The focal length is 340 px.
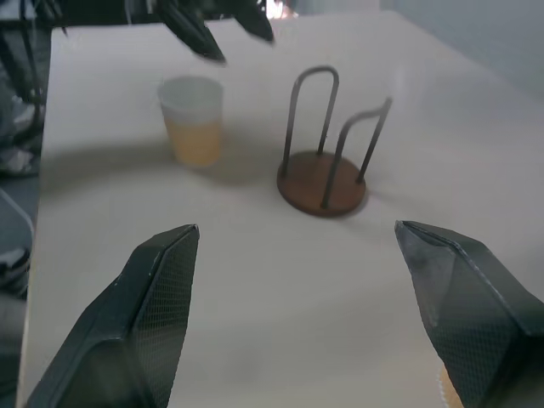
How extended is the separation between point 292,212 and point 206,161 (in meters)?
0.122

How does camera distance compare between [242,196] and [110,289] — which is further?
[242,196]

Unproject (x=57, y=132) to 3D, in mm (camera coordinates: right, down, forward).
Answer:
(-274, -95, 432)

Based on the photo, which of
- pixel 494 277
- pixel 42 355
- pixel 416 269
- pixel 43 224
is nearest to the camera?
pixel 494 277

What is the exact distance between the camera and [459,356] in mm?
72

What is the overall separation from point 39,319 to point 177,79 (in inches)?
10.47

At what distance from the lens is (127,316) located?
6.0 cm

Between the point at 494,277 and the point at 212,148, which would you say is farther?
the point at 212,148

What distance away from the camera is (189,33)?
0.262 metres

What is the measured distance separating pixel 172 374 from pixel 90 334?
0.99 inches

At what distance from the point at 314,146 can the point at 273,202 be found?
0.113m

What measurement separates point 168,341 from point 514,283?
0.234 ft

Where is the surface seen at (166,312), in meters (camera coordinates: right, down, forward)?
(-0.022, 0.023, 0.073)

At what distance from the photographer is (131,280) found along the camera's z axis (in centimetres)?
6.7

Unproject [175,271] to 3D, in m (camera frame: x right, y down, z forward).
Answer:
(-0.022, 0.016, 0.080)

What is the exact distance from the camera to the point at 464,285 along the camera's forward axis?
70 millimetres

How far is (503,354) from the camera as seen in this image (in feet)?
0.200

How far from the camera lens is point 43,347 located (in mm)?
253

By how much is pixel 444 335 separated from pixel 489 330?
0.015m

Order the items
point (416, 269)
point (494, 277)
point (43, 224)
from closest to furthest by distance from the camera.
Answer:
1. point (494, 277)
2. point (416, 269)
3. point (43, 224)

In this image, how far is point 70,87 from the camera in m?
0.507

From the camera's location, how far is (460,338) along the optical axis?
71 mm

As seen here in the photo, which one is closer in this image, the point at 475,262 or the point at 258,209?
the point at 475,262
